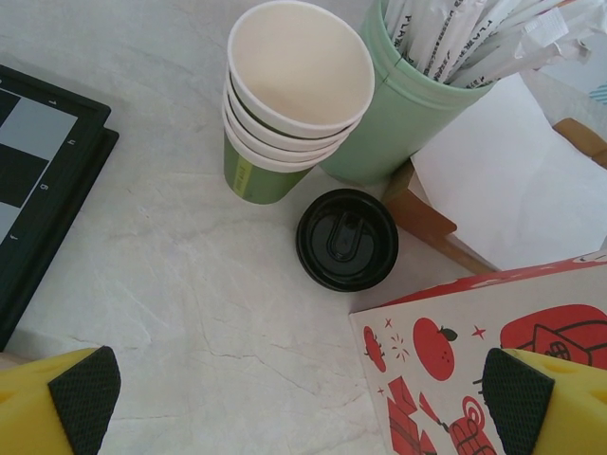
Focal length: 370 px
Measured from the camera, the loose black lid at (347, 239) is 34.0 cm away.
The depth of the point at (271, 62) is 25.5 cm.
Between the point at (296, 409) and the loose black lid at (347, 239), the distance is 15.0 cm.
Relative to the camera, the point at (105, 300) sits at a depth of 28.6 cm.
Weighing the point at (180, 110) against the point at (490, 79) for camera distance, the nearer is the point at (490, 79).
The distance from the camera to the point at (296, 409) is 30.1 cm.
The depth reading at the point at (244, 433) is 28.5 cm.
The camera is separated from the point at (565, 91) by 52.6 cm.
